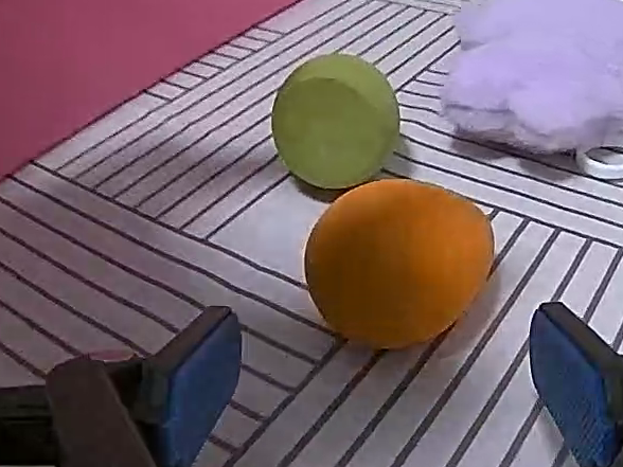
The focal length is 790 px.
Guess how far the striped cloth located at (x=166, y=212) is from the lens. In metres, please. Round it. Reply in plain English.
The striped cloth located at (x=166, y=212) lies at roughly 0.24 metres from the camera.
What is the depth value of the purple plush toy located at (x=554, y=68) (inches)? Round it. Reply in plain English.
The depth of the purple plush toy located at (x=554, y=68) is 10 inches.
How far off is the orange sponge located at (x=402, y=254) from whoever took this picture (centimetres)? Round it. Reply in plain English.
From the viewpoint of this photo, the orange sponge located at (x=402, y=254) is 17 centimetres away.
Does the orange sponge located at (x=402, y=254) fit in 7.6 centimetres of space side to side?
Yes.
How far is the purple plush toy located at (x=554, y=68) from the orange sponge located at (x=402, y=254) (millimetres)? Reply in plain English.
Measured in 3D, the distance from the purple plush toy located at (x=554, y=68) to the orange sponge located at (x=402, y=254) is 110 millimetres.
